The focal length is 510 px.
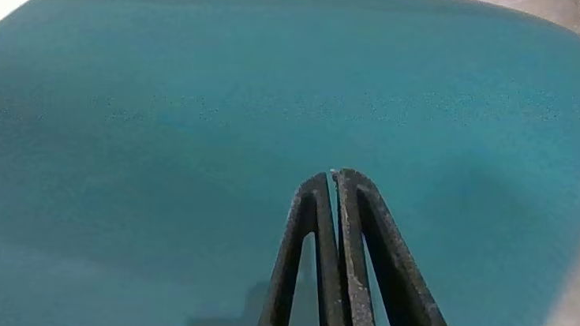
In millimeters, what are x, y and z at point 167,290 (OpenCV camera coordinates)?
(-47, 49, 192)

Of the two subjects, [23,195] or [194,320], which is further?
[23,195]

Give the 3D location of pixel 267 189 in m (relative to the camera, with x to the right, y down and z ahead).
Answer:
(-0.009, 0.011, 0.215)

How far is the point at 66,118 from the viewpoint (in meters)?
0.258

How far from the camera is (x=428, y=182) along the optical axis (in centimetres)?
20.9

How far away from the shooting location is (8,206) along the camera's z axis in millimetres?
230

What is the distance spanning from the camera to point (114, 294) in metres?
0.195

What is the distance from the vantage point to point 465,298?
7.00 inches

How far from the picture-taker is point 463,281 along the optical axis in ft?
0.591

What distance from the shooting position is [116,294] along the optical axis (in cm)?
19.5

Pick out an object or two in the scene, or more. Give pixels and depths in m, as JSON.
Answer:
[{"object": "teal seat", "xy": [144, 195], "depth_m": 0.222}]

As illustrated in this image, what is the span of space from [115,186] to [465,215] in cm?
14.9

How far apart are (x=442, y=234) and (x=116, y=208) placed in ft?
0.446

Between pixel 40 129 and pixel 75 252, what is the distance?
79 millimetres

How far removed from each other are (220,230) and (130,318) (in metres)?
0.047

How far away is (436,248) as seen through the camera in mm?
188
